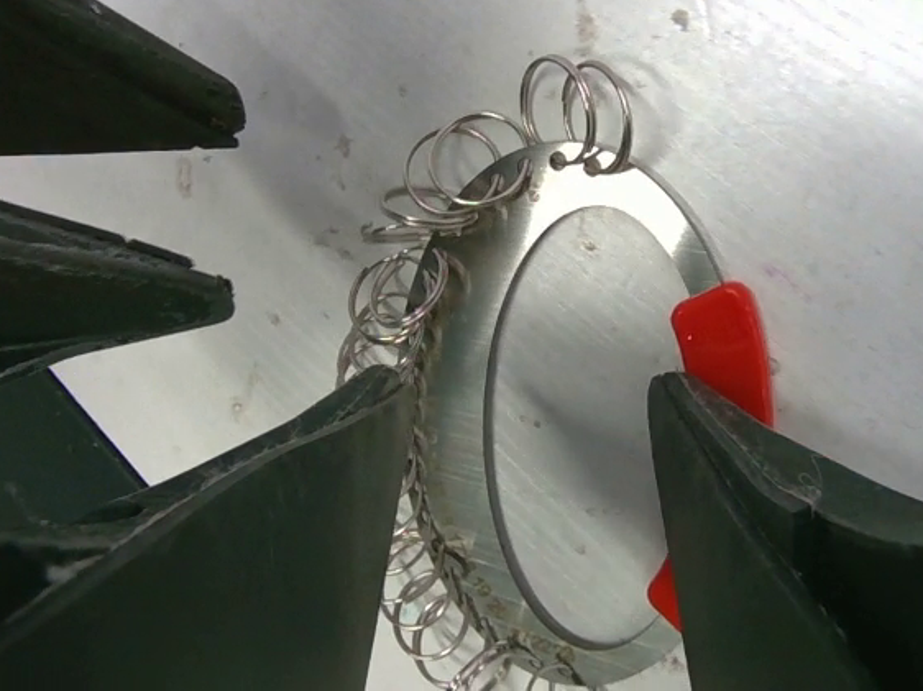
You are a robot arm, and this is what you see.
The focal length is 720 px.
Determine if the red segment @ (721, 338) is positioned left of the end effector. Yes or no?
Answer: No
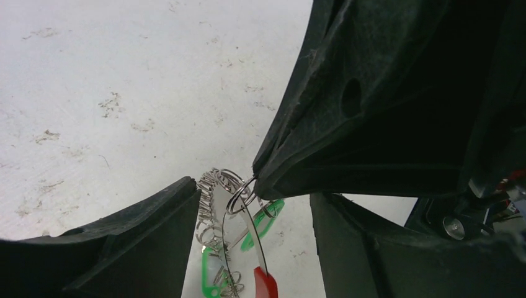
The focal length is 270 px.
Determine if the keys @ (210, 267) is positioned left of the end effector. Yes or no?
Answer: Yes
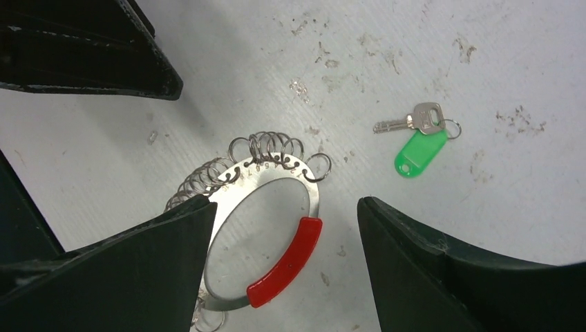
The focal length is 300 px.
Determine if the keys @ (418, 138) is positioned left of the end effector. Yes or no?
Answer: No
